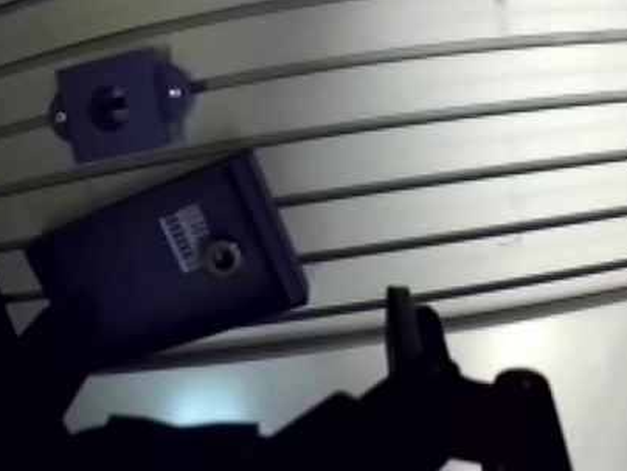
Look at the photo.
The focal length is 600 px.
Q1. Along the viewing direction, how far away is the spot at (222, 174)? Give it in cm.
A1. The camera is 45.2 centimetres from the spot at (222, 174).

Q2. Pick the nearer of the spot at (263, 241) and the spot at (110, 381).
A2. The spot at (263, 241), I think.

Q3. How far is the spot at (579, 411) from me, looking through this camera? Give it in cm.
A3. It's roughly 51.9 centimetres from the lens.

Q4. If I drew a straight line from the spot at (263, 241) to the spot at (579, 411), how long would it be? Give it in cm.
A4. I'd say 34.6 centimetres.

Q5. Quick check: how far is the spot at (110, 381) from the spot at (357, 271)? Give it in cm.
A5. approx 25.0 centimetres

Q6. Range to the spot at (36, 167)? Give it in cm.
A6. Roughly 46.0 centimetres from the viewpoint.

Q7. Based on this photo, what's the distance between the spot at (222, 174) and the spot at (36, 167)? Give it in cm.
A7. It's about 16.5 centimetres.

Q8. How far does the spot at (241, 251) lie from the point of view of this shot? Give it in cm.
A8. 46.9 centimetres.

